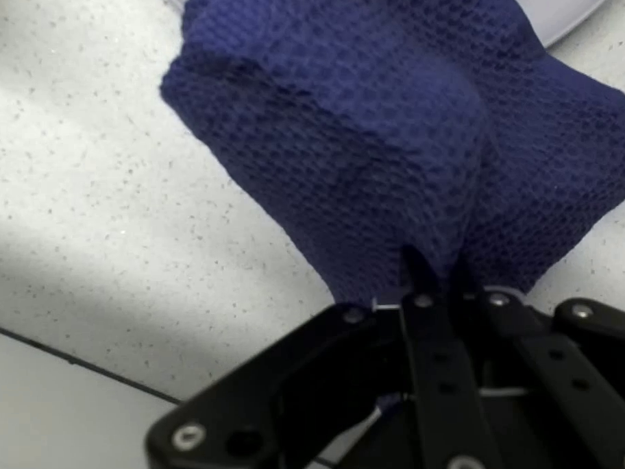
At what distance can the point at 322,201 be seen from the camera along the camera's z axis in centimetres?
15.3

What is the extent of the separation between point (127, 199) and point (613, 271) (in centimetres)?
28.7

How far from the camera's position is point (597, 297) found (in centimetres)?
29.3

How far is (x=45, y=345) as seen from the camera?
13.61 inches

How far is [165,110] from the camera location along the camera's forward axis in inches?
10.63

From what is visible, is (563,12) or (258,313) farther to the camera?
(258,313)

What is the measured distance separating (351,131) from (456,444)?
89mm

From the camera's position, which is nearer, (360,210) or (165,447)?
(165,447)

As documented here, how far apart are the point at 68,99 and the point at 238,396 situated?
0.773 ft

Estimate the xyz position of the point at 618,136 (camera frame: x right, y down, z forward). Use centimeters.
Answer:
(9.9, -3.2, 15.7)

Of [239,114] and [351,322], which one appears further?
[239,114]

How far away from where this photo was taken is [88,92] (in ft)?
0.886

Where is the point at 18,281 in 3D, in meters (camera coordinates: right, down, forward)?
(-0.183, 0.029, 0.324)

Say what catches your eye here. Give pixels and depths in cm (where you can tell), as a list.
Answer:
- plate (564, 5)
- cloth (419, 143): 13.4 cm

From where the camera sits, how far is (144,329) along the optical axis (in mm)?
332

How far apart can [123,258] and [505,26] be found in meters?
0.248

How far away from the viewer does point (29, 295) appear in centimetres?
32.8

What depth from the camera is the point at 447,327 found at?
0.106 meters
